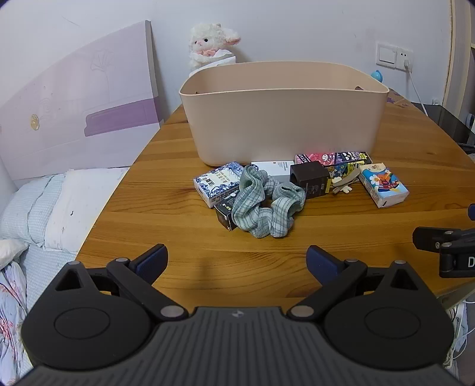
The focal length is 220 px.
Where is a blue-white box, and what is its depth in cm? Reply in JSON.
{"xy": [213, 185], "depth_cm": 26.3}
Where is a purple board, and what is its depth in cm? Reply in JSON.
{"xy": [93, 109], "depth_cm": 69.5}
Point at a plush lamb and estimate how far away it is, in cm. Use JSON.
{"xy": [208, 39], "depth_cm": 52.4}
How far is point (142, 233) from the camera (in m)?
0.251
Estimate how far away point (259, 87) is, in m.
0.403
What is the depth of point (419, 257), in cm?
17.7
